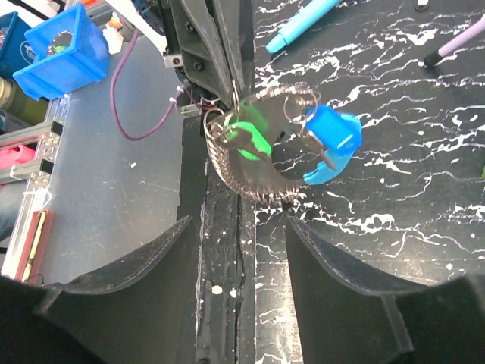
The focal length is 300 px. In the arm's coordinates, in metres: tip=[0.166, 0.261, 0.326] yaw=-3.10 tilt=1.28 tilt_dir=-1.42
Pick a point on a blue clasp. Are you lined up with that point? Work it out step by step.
Blue clasp: at (332, 140)
Spot straight below the gripper: (320, 279)
Gap right in the picture ≈ 0.047 m
Gap up in the picture ≈ 0.070 m
Picture right, in the arm's axes = (cos(yaw), sin(yaw)) = (cos(-3.10), sin(-3.10)) = (-0.999, -0.042)
Picture up, in the arm's axes = (-sin(yaw), cos(yaw)) = (0.042, -0.999)
Move = gap right × picture right + gap up × picture up = 0.047 × (-0.999, -0.042) + 0.070 × (0.042, -0.999) = (-0.044, -0.072) m
New position = tip + move = (0.166, 0.261) + (-0.044, -0.072) = (0.122, 0.189) m
Distance to move = √((-0.044)² + (-0.072)²) = 0.084 m
Lined up (within 0.02 m)? 0.084 ≥ 0.02, so no
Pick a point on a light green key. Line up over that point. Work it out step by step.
Light green key: at (246, 138)
Spot straight below the gripper: (320, 279)
Gap right in the picture ≈ -0.009 m
Gap up in the picture ≈ 0.070 m
Picture right, in the arm's axes = (cos(yaw), sin(yaw)) = (cos(-3.10), sin(-3.10)) = (-0.999, -0.042)
Picture up, in the arm's axes = (-sin(yaw), cos(yaw)) = (0.042, -0.999)
Move = gap right × picture right + gap up × picture up = -0.009 × (-0.999, -0.042) + 0.070 × (0.042, -0.999) = (0.012, -0.070) m
New position = tip + move = (0.166, 0.261) + (0.012, -0.070) = (0.178, 0.191) m
Distance to move = √(0.012² + (-0.070)²) = 0.071 m
Lined up to begin with (within 0.02 m)? 0.071 ≥ 0.02, so no
